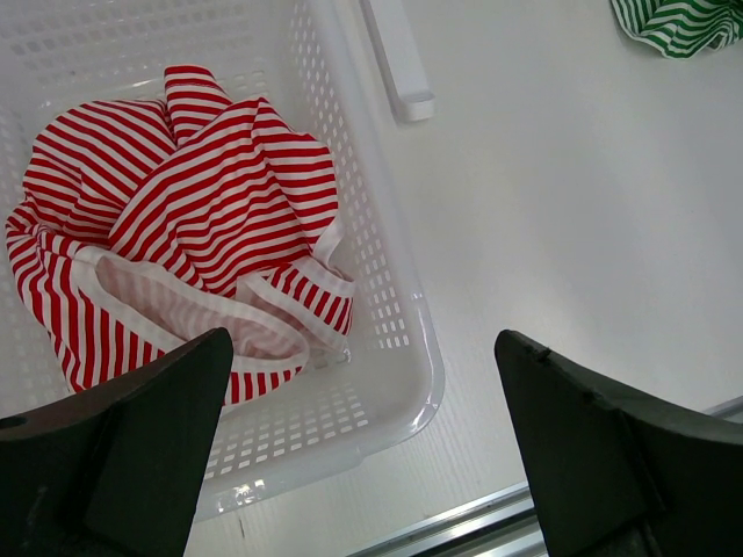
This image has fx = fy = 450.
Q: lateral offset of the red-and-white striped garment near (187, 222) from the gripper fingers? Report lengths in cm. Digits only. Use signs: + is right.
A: -11.7
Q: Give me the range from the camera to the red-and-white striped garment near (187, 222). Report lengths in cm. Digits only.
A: 28.7
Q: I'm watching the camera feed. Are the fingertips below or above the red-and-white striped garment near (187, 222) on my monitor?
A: below
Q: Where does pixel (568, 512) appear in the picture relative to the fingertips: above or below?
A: below
